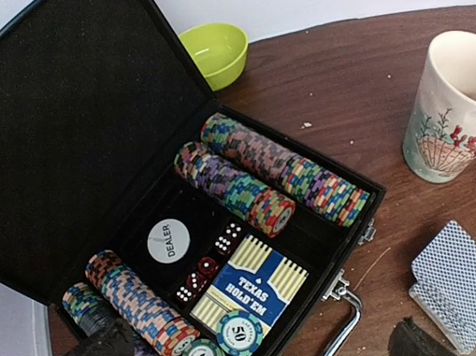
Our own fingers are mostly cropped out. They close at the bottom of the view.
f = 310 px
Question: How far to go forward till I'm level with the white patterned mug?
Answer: 20.2 cm

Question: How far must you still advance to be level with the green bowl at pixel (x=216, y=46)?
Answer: 39.0 cm

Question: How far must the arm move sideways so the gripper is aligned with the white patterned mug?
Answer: 20.6 cm right

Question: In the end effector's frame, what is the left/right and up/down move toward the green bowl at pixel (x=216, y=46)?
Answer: 6.5 cm left / 8.7 cm up

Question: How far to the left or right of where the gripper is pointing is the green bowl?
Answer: 6.5 cm left

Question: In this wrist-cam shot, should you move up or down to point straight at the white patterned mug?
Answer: up

